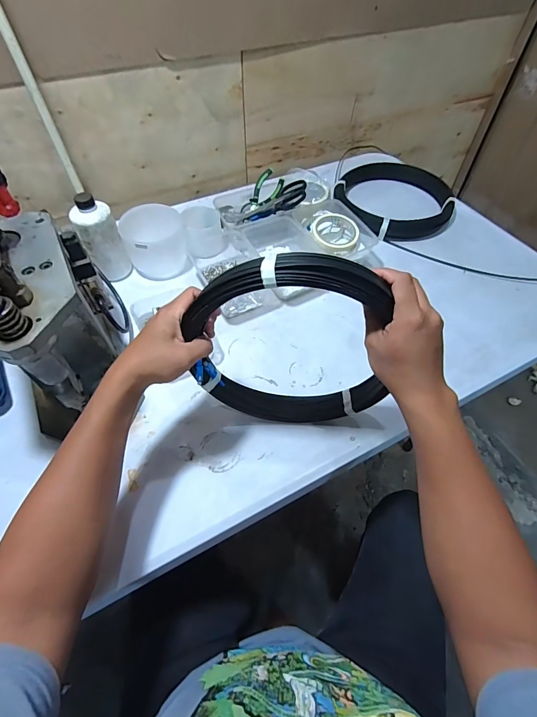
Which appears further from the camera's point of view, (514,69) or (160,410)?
(514,69)

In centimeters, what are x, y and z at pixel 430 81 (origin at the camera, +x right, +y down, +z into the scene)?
(51.2, -87.1, 110.6)

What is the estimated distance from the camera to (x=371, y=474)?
3.960 feet

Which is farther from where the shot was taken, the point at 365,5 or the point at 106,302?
the point at 365,5

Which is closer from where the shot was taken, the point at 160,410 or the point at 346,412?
the point at 346,412

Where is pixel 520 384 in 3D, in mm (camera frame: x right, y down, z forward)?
(1032, 107, 1406)

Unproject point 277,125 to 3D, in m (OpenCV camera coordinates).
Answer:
(0.026, -0.661, 0.996)

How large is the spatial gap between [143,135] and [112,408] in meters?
0.778

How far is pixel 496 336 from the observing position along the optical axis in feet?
2.016

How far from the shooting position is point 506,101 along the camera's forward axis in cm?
122.1

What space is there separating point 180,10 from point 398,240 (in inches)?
25.75

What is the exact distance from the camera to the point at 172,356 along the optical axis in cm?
37.8

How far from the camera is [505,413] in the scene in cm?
135.2

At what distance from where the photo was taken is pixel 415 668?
45.8 cm

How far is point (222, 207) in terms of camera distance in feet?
2.616

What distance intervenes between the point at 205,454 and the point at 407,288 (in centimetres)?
35.5

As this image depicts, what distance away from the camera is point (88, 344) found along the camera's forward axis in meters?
0.524

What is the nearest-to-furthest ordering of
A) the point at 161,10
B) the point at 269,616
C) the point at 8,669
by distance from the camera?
1. the point at 8,669
2. the point at 161,10
3. the point at 269,616

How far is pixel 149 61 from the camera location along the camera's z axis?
2.470ft

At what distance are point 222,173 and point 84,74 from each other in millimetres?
387

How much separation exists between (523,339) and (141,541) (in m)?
0.692

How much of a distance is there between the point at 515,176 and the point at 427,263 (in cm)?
91.5

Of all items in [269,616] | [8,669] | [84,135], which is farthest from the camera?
[269,616]
